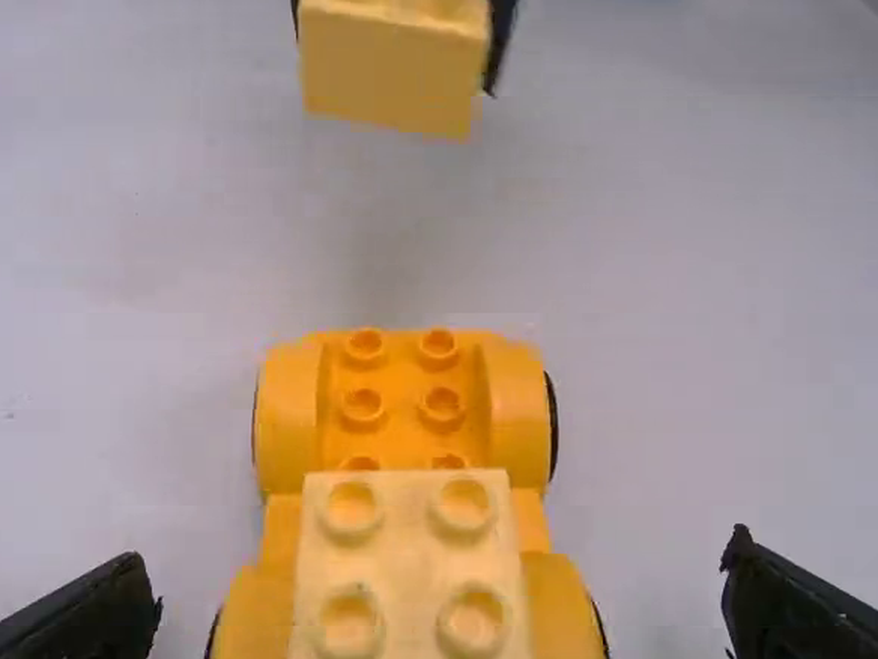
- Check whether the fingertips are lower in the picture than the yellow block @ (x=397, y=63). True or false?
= True
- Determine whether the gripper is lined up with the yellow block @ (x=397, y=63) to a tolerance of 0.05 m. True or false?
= False
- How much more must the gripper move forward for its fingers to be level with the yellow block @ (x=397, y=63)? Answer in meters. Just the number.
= 0.046
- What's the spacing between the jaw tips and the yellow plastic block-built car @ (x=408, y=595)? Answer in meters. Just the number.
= 0.015
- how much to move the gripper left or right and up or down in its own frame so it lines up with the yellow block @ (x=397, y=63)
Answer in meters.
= left 0.007 and up 0.075
